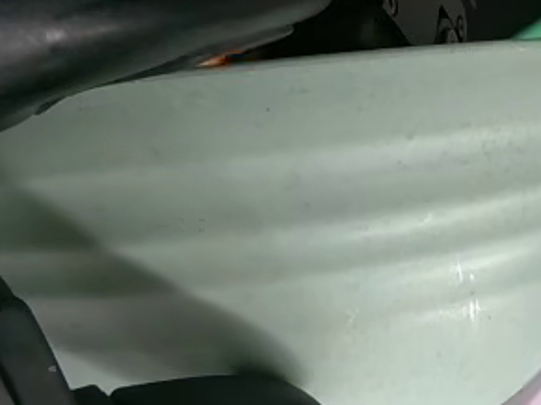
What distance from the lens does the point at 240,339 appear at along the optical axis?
3.91 inches

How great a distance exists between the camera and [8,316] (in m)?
0.073

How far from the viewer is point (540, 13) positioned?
2.403 feet

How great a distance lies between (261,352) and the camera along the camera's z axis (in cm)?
10.0
